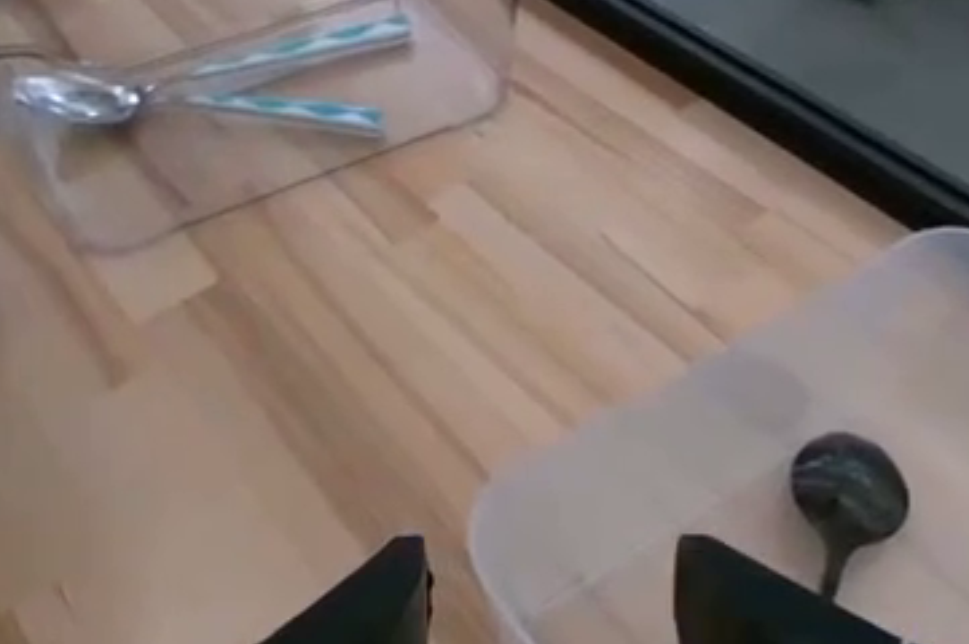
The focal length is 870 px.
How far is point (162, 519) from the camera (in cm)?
31.5
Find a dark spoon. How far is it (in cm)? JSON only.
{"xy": [844, 500], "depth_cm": 29.5}
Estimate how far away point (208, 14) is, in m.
0.508
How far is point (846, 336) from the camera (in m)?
0.355
